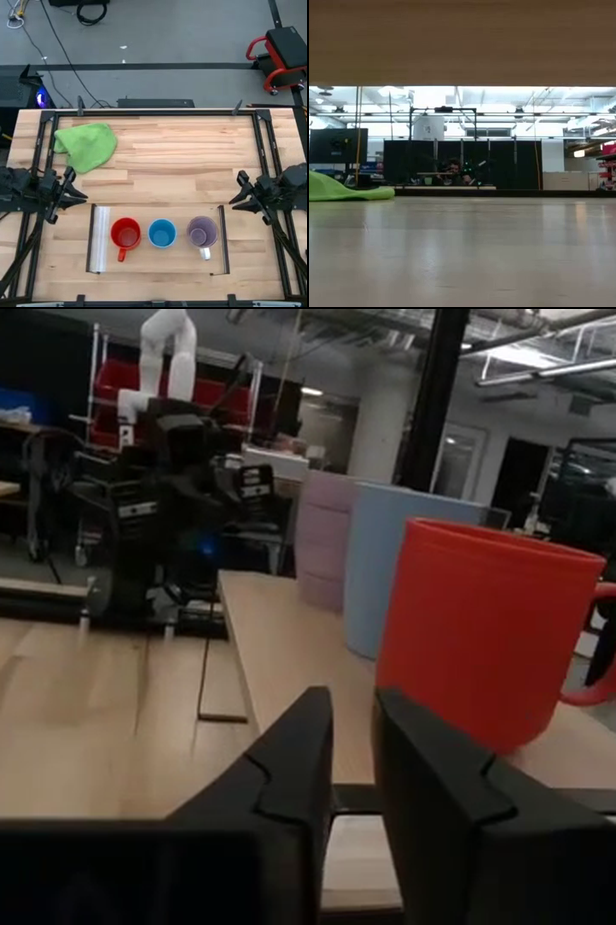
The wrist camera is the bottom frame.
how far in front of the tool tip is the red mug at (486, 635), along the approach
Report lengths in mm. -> 111 mm
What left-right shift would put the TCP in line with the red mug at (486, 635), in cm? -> right: 6.0 cm
